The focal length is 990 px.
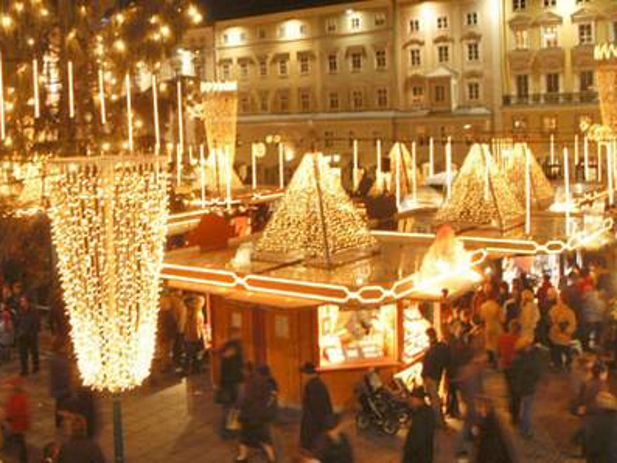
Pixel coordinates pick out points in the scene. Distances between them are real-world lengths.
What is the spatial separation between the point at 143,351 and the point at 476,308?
8049 mm

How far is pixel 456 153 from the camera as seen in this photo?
5582 cm

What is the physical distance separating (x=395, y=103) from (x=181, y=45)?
40236 millimetres

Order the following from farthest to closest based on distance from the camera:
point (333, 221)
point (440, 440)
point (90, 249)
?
point (333, 221) → point (440, 440) → point (90, 249)

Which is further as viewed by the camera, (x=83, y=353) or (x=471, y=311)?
(x=471, y=311)

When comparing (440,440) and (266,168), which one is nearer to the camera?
(440,440)

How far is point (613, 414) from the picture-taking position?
9.58 m

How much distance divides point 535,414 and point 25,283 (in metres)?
10.6

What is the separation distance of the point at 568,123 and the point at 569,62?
3479 mm

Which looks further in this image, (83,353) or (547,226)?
(547,226)

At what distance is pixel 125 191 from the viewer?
10.1m

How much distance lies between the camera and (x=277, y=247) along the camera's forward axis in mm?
14963

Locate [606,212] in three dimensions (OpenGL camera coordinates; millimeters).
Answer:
(6393, 417, -21477)

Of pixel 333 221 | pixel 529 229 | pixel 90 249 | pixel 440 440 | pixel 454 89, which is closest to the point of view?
pixel 90 249

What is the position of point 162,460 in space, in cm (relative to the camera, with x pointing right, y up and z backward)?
(-180, -283, -1210)

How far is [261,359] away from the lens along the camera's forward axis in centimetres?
1397

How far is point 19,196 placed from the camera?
18.0 m

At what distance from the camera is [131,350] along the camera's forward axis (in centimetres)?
1030

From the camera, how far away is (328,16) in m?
60.5

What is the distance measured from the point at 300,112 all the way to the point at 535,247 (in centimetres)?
4638

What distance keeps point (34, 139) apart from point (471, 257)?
7.89m

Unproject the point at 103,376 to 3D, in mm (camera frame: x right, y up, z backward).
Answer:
(-2152, -1525, -10263)

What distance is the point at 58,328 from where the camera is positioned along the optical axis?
15937 millimetres
